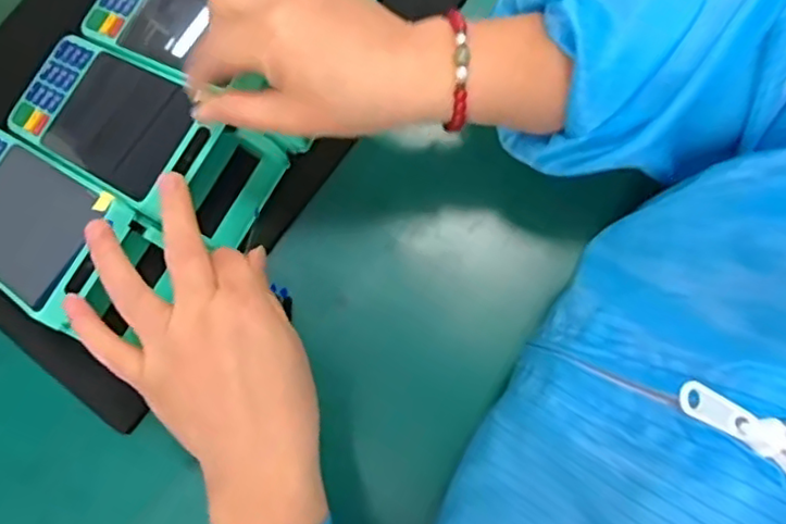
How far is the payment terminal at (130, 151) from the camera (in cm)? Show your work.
Edges: (37, 70), (257, 214)
Physical size ≈ 15.6 cm
Apparent size = sqrt((257 - 37)^2 + (214 - 70)^2) = 263 px
Focal length ≈ 680 px
Distance from the camera = focal length * physical size / apparent size = 680 * 15.6 / 263 = 40.3 cm
